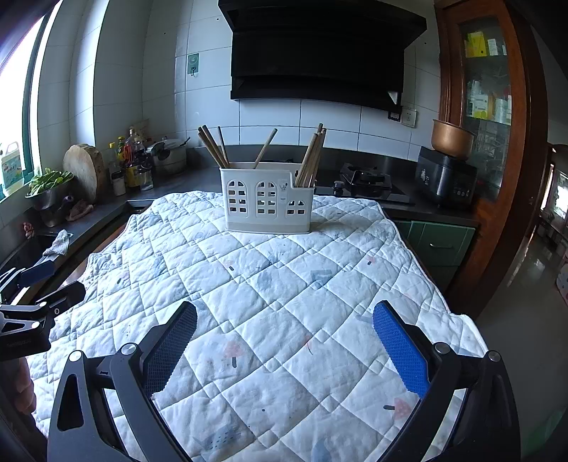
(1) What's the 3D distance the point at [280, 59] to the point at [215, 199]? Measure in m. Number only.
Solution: 0.787
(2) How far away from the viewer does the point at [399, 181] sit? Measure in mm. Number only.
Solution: 1045
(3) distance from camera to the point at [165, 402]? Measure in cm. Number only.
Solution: 16.5
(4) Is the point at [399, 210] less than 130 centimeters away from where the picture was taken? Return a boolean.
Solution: True
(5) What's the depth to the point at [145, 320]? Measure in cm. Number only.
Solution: 25.8
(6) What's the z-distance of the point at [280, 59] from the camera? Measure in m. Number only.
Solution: 0.785
